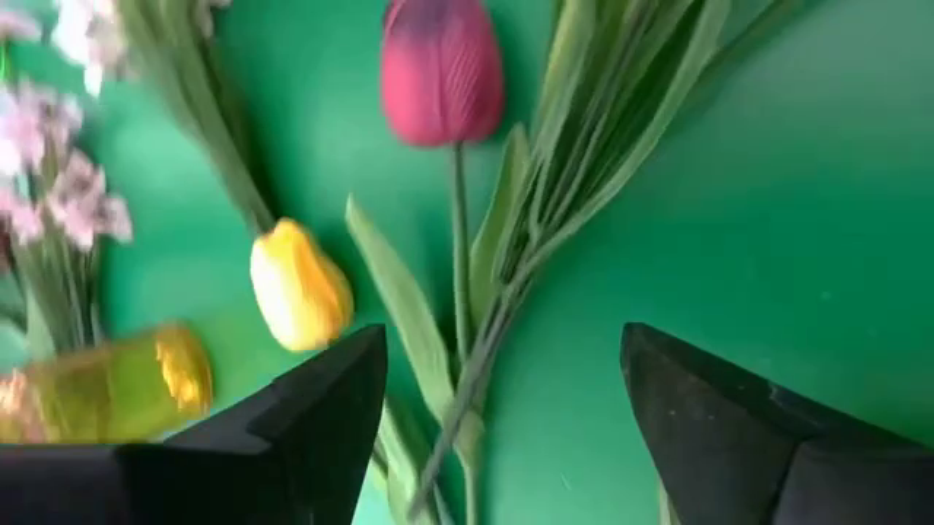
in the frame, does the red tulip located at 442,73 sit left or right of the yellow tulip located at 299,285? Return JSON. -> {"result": "right"}
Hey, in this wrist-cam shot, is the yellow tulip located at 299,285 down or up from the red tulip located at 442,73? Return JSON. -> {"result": "down"}
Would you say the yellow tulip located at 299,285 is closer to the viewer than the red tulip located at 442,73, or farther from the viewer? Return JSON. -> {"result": "farther"}
